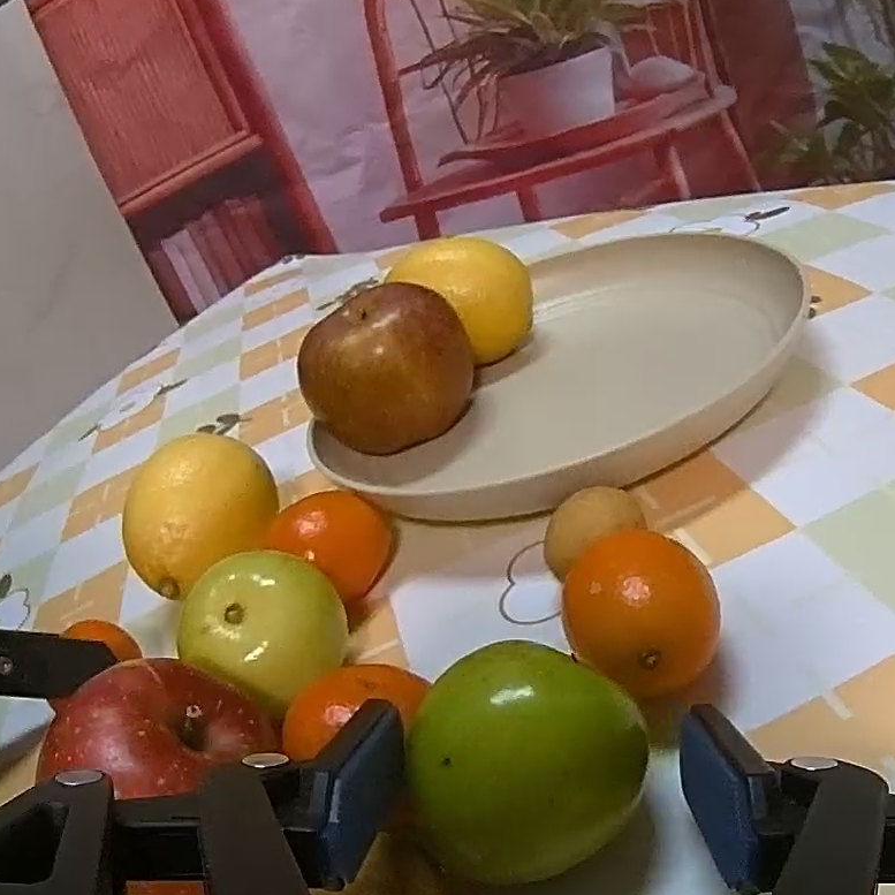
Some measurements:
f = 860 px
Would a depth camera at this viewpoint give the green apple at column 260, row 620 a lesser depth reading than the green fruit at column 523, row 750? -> no
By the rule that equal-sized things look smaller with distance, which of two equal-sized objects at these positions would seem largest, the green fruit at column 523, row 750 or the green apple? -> the green fruit
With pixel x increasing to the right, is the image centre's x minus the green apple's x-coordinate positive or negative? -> positive
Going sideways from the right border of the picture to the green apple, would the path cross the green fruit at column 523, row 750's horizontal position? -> yes
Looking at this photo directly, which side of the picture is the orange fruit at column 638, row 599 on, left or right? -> right
